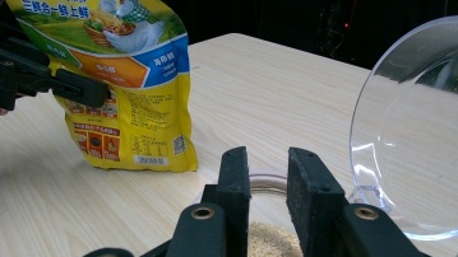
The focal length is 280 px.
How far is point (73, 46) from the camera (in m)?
0.218
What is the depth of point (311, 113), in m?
0.396
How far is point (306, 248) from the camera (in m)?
0.080
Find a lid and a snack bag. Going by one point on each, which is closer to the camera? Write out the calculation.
Lid: pixel (435, 60), depth: about 11.6 cm
Snack bag: pixel (116, 41), depth: about 21.0 cm
Depths: 11.6 < 21.0
Closer: lid
